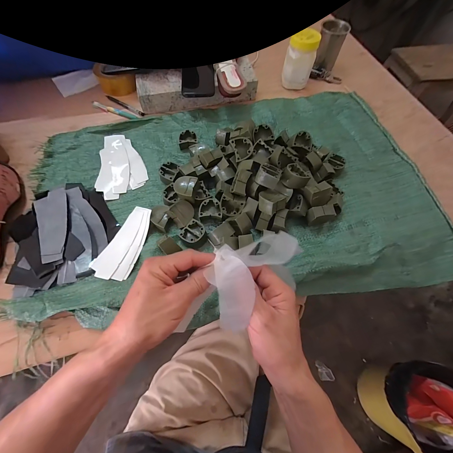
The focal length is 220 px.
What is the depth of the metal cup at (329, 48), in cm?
61.3
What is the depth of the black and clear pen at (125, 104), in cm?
56.6
